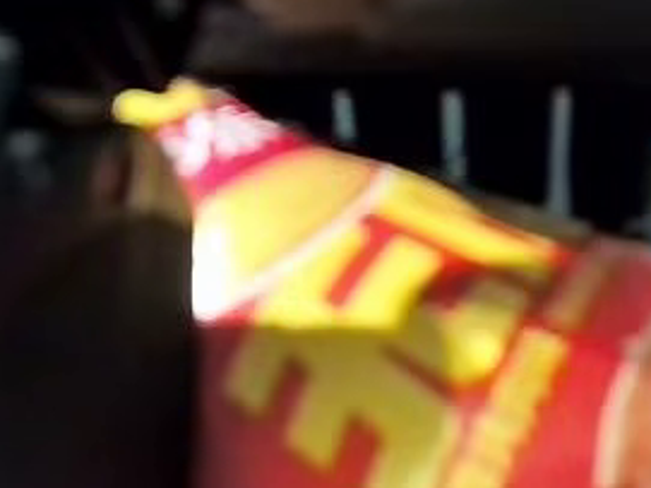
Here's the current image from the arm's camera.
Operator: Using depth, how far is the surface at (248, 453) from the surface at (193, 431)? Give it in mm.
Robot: 6 mm
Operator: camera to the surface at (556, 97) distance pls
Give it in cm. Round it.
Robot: 9 cm
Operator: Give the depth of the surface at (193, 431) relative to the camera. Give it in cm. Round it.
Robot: 9 cm
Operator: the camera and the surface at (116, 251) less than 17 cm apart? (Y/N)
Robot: Y
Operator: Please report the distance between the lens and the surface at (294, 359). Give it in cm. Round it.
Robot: 8 cm
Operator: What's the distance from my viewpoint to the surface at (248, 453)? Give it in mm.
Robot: 85 mm
